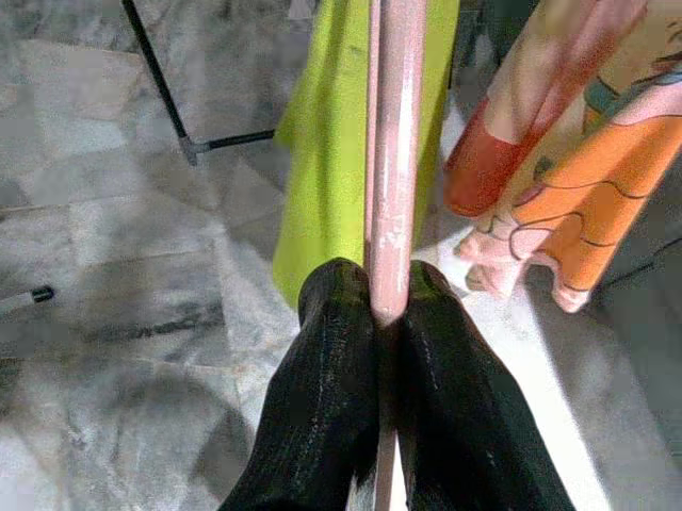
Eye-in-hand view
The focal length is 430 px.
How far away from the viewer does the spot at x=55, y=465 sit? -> About 705 mm
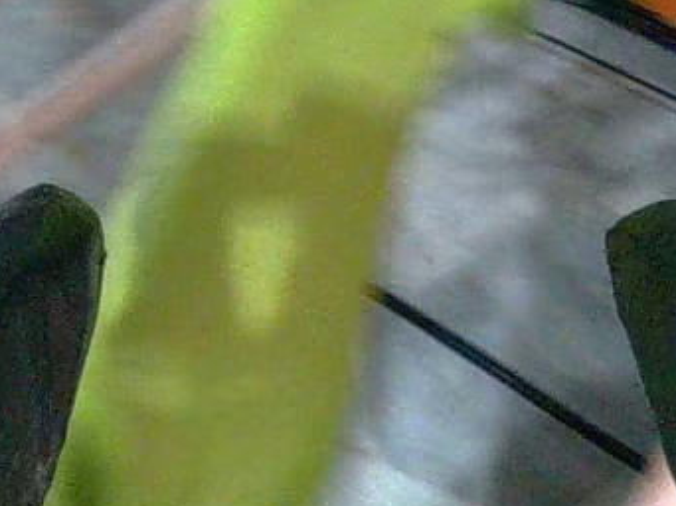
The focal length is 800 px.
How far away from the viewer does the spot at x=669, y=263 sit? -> About 91 mm
